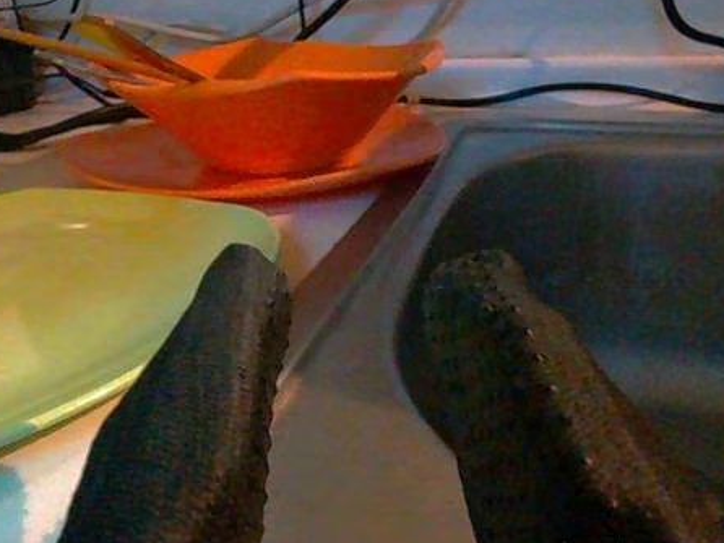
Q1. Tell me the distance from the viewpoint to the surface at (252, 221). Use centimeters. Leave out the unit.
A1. 25.8

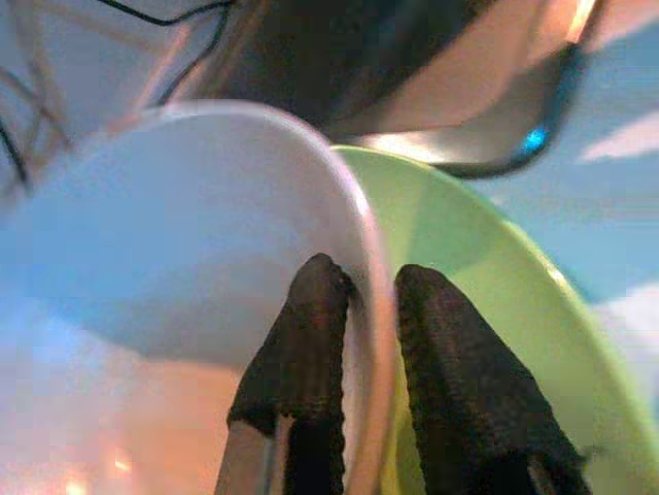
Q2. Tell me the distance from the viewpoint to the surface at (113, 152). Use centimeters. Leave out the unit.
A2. 13.8

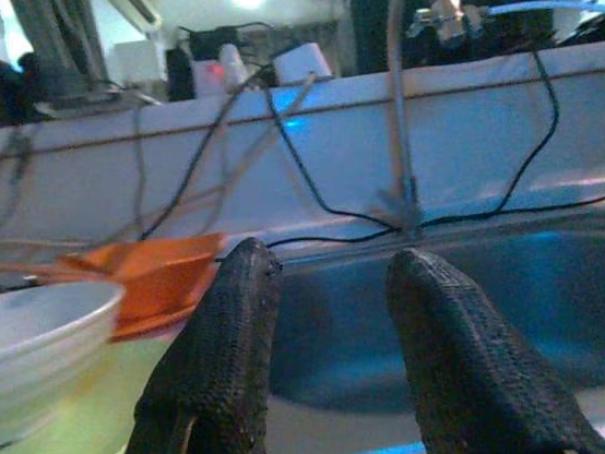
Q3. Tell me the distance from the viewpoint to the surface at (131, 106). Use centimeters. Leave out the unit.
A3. 60.1

